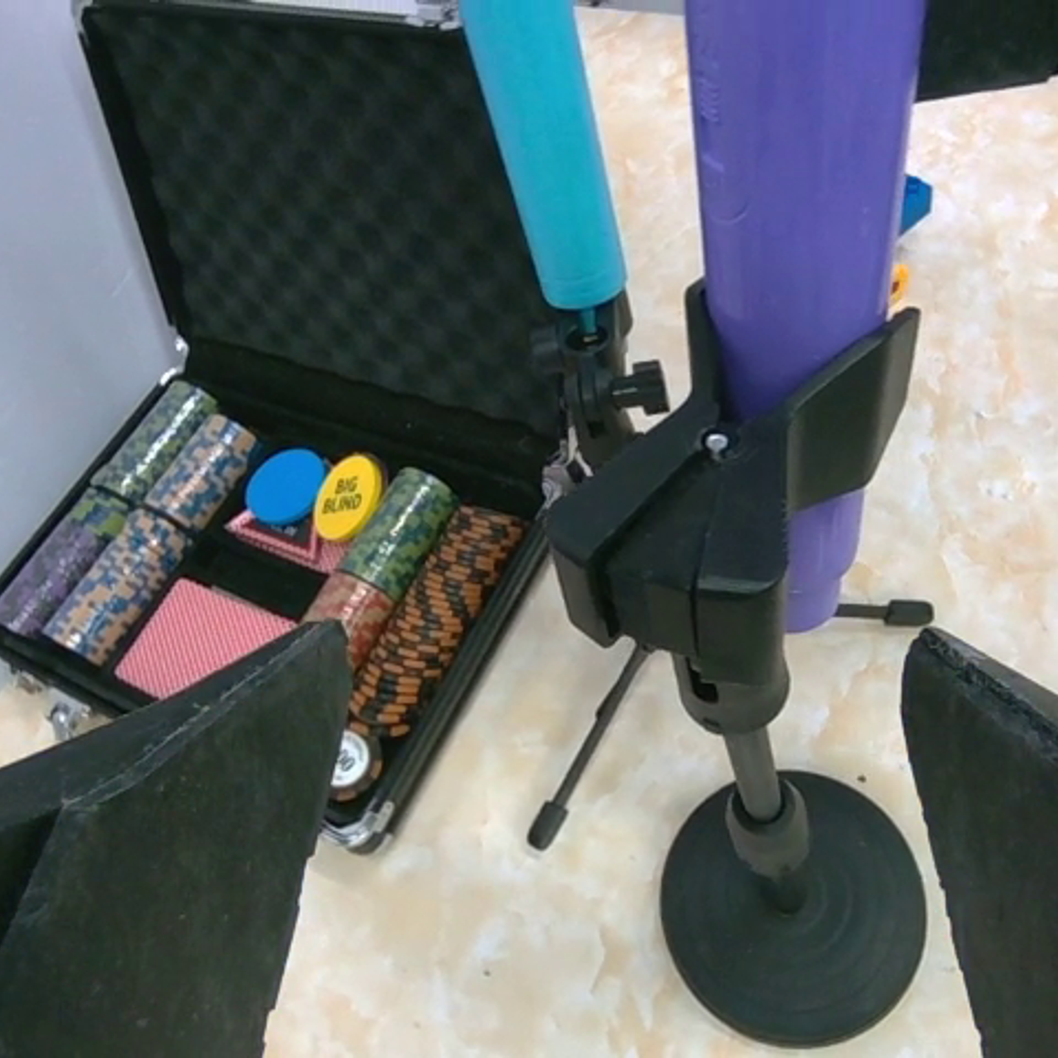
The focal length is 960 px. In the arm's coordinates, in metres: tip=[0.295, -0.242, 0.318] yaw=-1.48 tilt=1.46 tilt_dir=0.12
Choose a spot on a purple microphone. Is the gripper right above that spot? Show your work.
Purple microphone: at (803, 67)
Where the gripper would land: (792, 964)
Offset right in the picture ≈ 0.039 m
Offset up in the picture ≈ 0.058 m
Picture right, in the arm's axes = (cos(yaw), sin(yaw)) = (cos(-1.48), sin(-1.48)) = (0.091, -0.996)
Picture up, in the arm's axes = (-sin(yaw), cos(yaw)) = (0.996, 0.091)
Move = offset right × picture right + offset up × picture up = 0.039 × (0.091, -0.996) + 0.058 × (0.996, 0.091) = (0.061, -0.034) m
New position = tip + move = (0.295, -0.242) + (0.061, -0.034) = (0.356, -0.276) m
Length of the move = √(0.061² + (-0.034)²) = 0.070 m
Lined up (within 0.02 m)? 0.070 ≥ 0.02, so no
